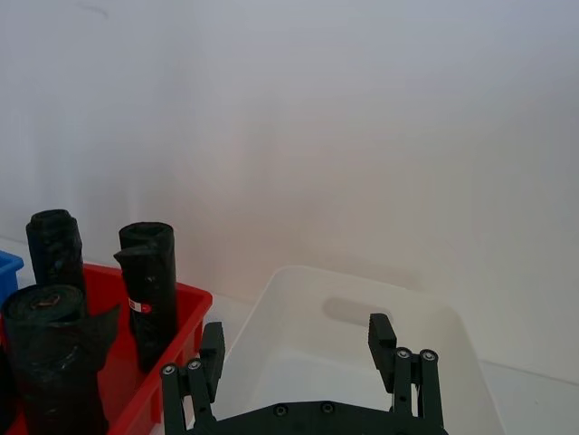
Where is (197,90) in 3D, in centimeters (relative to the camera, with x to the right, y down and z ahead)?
(-10.4, -14.7, 40.9)

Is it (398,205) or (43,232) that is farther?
(398,205)

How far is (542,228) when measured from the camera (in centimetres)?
37.7

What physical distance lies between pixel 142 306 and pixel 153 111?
23.8 centimetres

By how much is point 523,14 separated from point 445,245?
234 millimetres

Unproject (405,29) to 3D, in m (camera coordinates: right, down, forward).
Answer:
(0.110, -0.177, 0.332)

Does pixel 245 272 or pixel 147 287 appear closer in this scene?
pixel 147 287

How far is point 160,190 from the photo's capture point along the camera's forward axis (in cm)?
47.7

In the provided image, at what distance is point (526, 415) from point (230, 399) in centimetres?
33.7

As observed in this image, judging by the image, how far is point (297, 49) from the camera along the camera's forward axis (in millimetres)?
364

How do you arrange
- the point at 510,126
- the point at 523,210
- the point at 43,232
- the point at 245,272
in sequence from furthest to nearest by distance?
the point at 245,272, the point at 523,210, the point at 510,126, the point at 43,232

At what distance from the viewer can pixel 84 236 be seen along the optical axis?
53.9 cm

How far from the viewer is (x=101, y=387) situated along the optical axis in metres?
0.36

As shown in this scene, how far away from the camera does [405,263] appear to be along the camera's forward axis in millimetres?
435

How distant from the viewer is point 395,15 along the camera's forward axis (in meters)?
0.33

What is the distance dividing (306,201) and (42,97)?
37.1 cm

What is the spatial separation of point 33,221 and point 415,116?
1.238ft

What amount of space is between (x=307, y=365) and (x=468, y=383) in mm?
170

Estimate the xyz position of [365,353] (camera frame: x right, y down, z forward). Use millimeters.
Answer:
(88, 157, 410)

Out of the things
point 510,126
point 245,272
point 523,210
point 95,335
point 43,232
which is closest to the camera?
point 95,335

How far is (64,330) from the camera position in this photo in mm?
212

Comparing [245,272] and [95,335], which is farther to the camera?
[245,272]

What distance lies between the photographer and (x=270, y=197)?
0.44 m
